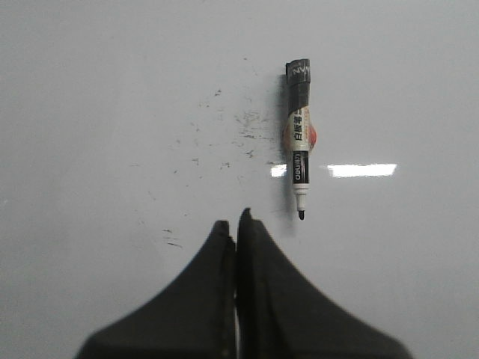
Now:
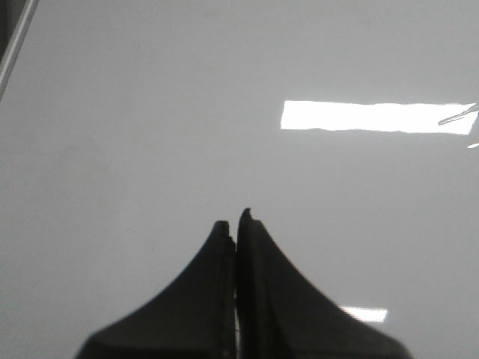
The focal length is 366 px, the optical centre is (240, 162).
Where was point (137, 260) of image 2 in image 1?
[131, 73]
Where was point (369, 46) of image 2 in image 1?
out of view
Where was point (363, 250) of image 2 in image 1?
[394, 45]
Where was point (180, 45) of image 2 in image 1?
out of view
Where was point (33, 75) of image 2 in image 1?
out of view
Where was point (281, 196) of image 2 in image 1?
out of view
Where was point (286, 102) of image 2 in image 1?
out of view
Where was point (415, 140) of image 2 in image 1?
out of view
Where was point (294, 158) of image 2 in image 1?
out of view
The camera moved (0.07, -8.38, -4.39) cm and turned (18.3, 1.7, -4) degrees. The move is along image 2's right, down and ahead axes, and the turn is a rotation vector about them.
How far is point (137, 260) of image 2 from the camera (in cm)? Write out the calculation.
In image 1: (131, 73)
Lens distortion: small
Without the rotation = (131, 73) rotated by (-18.3, -1.7, 4) degrees = (125, 184)
Disparity in y = 184 − 260 = -76 px
Pixels from centre = 184 − 162 = 22 px
Depth = (focal length × move down − pixels from centre × move ahead) ÷ disparity = (366 × (-8.38) − 22 × (-4.39)) ÷ (-76) = (-3067.08 − (-96.58)) ÷ (-76) = -2970.5 ÷ (-76) = 39.1 cm
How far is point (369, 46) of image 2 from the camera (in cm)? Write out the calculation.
In image 1: out of view, so can't triangulate
Depth ≈ 48.9 cm
